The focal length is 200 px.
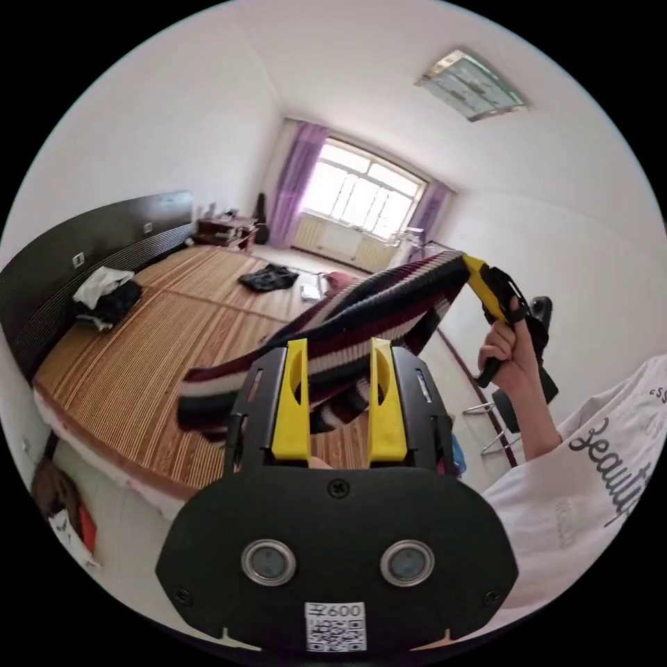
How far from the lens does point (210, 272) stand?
1649 millimetres

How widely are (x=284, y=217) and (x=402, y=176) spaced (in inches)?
135.37

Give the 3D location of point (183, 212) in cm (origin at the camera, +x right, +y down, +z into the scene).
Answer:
(-196.8, -164.6, 175.4)

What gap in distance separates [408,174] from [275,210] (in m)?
3.755

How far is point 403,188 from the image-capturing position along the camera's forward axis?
14.135ft

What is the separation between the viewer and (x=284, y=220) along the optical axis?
4.497 meters

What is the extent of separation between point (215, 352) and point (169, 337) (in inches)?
13.48

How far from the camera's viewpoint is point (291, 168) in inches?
142.52

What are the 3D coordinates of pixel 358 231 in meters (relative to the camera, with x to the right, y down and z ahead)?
(0.617, -2.984, 4.908)

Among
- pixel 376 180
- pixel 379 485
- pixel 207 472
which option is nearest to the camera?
pixel 379 485

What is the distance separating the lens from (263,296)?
165.5 cm

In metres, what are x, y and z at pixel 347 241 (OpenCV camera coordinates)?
(0.313, -2.713, 5.038)

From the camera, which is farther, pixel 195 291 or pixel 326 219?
pixel 326 219

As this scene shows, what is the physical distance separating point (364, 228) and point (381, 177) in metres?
1.575

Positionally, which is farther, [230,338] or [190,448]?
[230,338]

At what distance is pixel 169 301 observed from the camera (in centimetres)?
116.6

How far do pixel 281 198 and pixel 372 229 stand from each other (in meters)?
2.602

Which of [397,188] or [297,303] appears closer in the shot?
[297,303]

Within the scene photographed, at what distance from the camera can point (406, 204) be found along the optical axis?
455.2 cm

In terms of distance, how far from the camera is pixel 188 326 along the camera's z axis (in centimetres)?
108.9

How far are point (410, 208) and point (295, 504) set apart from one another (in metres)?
6.256

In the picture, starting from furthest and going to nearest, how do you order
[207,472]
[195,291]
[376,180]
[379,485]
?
[376,180] → [195,291] → [207,472] → [379,485]

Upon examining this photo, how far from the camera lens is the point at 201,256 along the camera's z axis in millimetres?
1855
